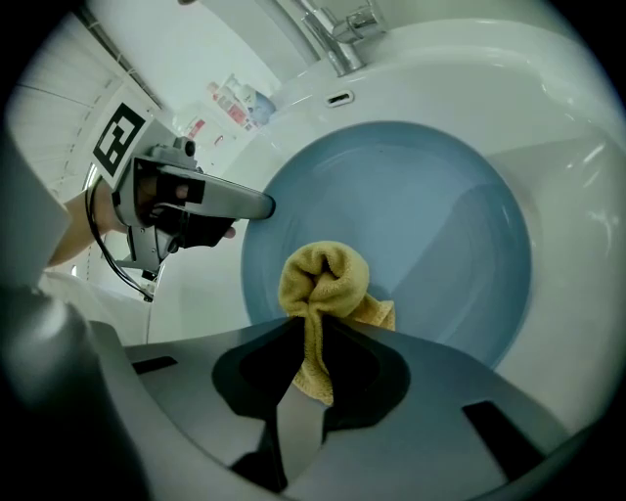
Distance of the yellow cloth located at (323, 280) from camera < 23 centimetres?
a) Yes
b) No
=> a) Yes
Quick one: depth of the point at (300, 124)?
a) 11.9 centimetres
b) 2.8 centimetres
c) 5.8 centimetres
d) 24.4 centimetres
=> d) 24.4 centimetres
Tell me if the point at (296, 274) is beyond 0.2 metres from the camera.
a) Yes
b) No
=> b) No
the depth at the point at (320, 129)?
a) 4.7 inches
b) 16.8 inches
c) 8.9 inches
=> c) 8.9 inches
